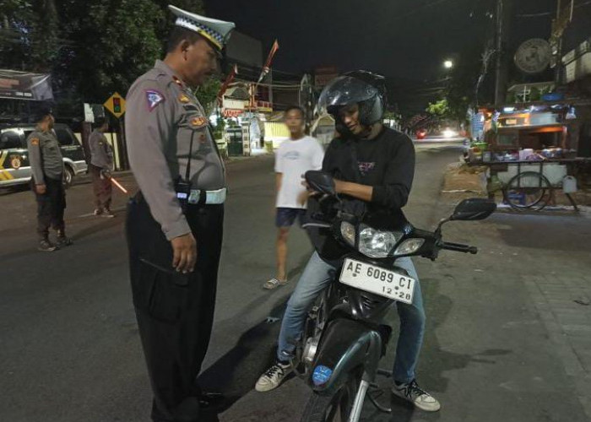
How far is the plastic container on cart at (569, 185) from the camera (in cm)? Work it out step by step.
Edges: (569, 175), (569, 193)
True span ~ 32.1 cm
Span in the image = 193 - 175 = 18 px
Focal length ~ 480 px
Distance from the camera = focal length * true span / span in the image = 480 * 32.1 / 18 = 856.0 cm
